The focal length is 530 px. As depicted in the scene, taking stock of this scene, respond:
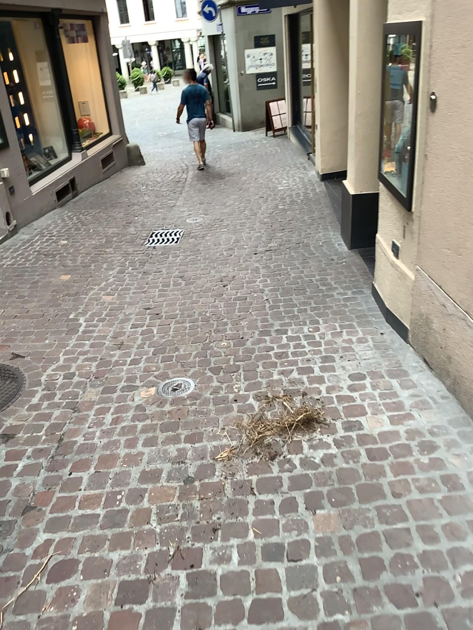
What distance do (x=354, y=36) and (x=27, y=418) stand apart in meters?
3.59

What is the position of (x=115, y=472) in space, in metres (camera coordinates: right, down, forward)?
(-0.52, 0.72, 2.29)

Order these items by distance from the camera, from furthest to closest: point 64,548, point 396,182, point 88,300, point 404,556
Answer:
point 88,300 → point 396,182 → point 64,548 → point 404,556

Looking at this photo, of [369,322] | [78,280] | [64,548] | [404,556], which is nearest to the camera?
[404,556]

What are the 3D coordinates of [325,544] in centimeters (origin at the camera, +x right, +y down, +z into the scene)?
(31, 82, 182)

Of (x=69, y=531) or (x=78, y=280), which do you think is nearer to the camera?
(x=69, y=531)

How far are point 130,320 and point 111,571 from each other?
2.15 metres

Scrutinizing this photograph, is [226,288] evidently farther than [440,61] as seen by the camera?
Yes

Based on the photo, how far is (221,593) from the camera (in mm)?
1687

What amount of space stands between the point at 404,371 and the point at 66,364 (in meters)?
1.99

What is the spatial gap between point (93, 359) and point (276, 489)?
1.64 m

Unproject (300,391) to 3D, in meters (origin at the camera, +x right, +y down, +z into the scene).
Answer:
(0.34, 0.43, 2.72)

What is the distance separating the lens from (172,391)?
9.37 feet

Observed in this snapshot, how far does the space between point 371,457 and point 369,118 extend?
9.73 feet

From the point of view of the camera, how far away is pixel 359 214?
4500mm

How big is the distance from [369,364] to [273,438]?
2.67ft

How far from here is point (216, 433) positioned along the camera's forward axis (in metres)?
2.47

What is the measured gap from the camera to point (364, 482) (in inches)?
81.0

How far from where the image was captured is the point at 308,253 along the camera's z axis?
470 centimetres

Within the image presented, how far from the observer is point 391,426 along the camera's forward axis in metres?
2.36

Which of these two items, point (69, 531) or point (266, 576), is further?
point (69, 531)

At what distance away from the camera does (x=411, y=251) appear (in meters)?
2.82

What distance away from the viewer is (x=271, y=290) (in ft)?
13.3
